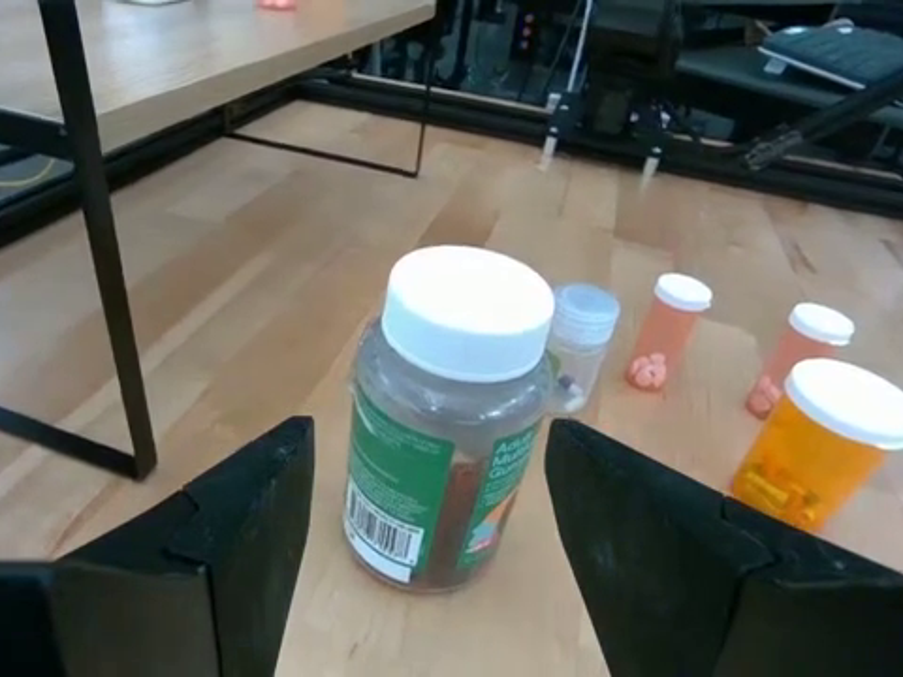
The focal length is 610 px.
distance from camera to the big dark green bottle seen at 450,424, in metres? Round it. 0.18 metres
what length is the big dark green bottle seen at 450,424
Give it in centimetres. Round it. 12 centimetres
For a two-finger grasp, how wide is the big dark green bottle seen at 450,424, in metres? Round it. 0.06 metres
